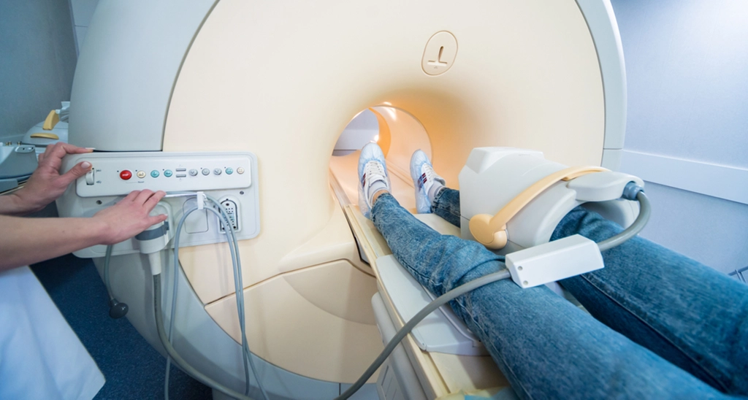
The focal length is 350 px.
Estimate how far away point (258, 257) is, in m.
0.823
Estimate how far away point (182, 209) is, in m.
0.739
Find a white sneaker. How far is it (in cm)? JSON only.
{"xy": [371, 177], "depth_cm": 120.6}
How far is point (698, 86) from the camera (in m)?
1.713
